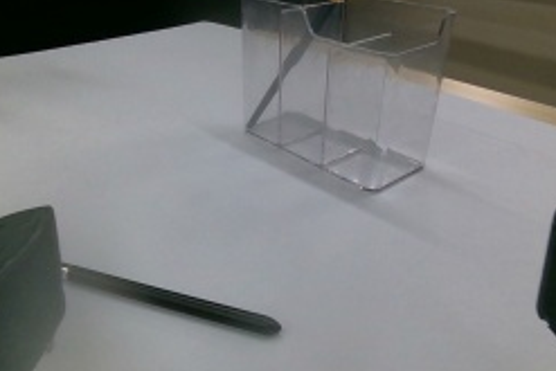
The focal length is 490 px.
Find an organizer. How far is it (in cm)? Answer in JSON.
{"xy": [343, 59], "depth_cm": 27.7}
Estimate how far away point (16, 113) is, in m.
0.414
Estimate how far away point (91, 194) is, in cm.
29.9
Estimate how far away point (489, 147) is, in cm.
35.0
